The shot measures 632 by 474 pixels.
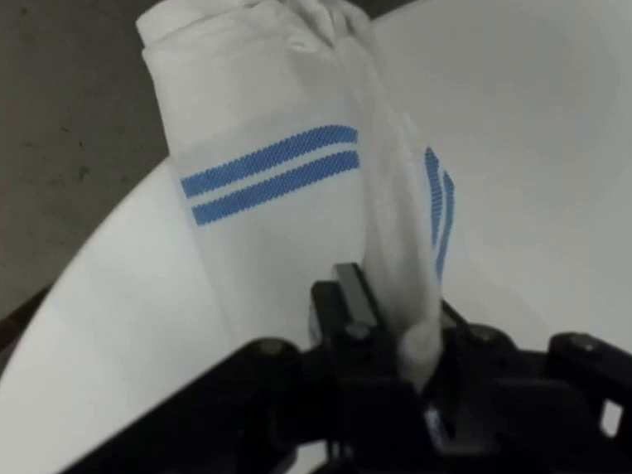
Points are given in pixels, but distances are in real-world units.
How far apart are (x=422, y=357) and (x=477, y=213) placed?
175 millimetres

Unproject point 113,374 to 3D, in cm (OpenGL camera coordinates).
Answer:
(-11.5, -7.8, -33.6)

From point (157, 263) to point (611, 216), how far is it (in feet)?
0.743

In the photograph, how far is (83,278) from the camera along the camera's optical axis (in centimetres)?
32.3

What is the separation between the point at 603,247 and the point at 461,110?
9.6 cm

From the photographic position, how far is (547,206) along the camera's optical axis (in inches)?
11.95

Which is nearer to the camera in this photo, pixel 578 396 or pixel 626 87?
pixel 578 396

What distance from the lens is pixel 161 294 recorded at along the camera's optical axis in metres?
0.323

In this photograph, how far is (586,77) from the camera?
0.955 feet

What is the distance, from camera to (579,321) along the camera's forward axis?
0.316 meters

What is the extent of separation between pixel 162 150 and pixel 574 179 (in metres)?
0.896

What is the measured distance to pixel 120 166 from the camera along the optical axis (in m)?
1.100

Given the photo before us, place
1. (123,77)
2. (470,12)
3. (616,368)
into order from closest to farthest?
(616,368) < (470,12) < (123,77)

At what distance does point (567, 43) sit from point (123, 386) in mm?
286

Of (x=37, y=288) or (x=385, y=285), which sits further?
(x=37, y=288)

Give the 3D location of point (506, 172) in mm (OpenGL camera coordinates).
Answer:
(90, 31, -300)

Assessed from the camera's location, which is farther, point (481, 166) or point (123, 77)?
point (123, 77)

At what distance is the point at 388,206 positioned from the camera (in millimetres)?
160

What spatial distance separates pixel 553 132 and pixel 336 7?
157 mm

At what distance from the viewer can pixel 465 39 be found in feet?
0.943

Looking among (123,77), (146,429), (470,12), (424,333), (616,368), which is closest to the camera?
(146,429)

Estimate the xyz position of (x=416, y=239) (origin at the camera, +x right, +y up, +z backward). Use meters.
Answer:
(0.025, -0.001, -0.158)

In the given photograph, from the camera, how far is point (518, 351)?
129 mm
